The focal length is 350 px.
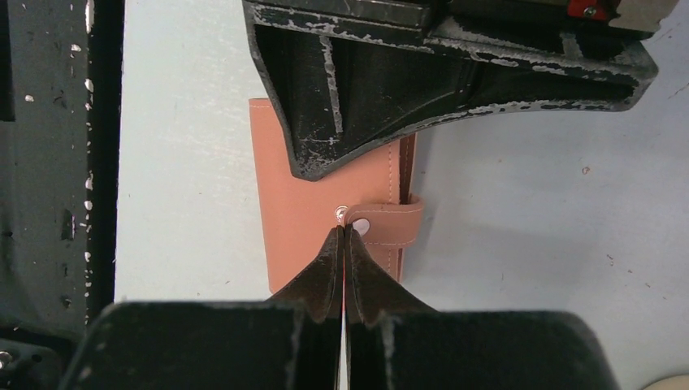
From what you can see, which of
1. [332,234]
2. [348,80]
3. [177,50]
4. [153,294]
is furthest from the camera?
[153,294]

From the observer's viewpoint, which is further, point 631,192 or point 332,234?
point 631,192

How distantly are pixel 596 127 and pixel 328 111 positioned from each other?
147 mm

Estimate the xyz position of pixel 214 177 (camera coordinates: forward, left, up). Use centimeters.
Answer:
(19.2, 7.3, 1.0)

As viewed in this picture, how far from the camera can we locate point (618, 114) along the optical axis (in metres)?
0.18

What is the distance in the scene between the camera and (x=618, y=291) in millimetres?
207

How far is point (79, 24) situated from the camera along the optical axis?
0.17 meters

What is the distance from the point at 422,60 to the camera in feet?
0.32

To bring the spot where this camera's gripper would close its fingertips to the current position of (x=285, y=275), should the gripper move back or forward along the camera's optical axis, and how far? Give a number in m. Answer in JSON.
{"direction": "forward", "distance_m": 0.036}

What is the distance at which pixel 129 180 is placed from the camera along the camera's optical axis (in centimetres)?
19.4

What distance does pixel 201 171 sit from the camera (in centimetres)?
19.2

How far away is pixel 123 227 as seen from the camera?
203mm

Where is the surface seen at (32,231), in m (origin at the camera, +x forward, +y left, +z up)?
(0.203, 0.184, -0.022)

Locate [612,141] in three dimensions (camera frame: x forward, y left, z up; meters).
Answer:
(0.181, -0.138, 0.028)

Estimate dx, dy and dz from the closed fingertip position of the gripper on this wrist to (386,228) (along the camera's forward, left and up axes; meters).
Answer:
(0.003, -0.018, 0.002)

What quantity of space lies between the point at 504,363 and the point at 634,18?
0.264 feet

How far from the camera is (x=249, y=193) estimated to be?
0.20 m

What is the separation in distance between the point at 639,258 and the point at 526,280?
2.52 inches

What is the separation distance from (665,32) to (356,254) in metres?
0.18

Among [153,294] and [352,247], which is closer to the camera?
[352,247]

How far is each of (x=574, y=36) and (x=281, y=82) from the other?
0.08 metres

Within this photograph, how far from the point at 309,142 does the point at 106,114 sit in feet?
0.41

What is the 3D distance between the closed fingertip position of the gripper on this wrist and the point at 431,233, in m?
0.07

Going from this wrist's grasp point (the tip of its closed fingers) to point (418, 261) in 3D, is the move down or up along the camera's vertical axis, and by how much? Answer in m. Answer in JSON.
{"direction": "down", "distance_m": 0.022}

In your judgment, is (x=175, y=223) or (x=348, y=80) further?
(x=175, y=223)

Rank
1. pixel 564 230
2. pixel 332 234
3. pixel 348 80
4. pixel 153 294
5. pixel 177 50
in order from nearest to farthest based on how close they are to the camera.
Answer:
pixel 348 80 < pixel 332 234 < pixel 177 50 < pixel 564 230 < pixel 153 294

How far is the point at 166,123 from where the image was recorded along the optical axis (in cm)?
18.4
